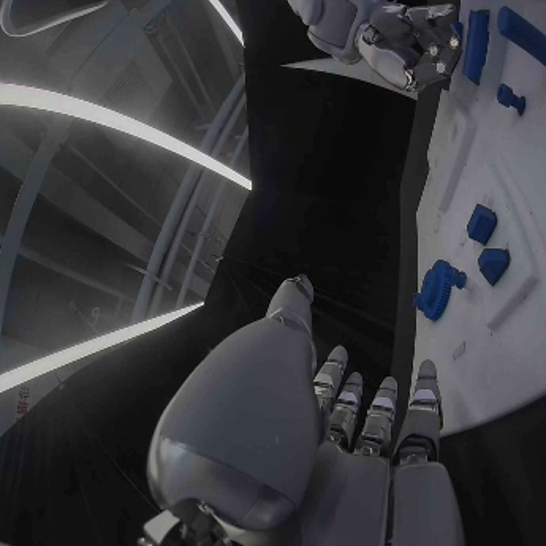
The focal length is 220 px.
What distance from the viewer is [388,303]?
1.02 meters

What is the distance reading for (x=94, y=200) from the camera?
1.53 meters

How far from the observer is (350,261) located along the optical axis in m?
1.24

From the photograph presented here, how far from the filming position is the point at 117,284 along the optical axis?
191.1 centimetres

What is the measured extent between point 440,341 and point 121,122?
5.529 ft

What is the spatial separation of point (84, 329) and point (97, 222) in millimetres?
900

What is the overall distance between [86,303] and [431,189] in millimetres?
2554

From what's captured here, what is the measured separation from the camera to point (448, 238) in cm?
16.5

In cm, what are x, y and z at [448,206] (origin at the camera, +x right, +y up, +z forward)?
(17.8, 6.0, 17.3)

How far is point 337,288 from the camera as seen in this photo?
46.54 inches

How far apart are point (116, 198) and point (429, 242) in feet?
7.98

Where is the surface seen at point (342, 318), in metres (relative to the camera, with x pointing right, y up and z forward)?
(0.365, -0.188, 1.075)

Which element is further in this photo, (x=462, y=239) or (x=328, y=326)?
(x=328, y=326)

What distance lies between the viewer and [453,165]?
0.15m

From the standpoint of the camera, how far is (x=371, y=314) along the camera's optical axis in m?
1.04

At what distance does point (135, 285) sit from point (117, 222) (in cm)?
59.1

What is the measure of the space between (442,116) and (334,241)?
1.19m

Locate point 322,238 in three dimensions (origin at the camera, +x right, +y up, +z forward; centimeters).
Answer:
(32.7, 19.1, 142.0)

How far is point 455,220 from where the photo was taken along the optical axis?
0.15m
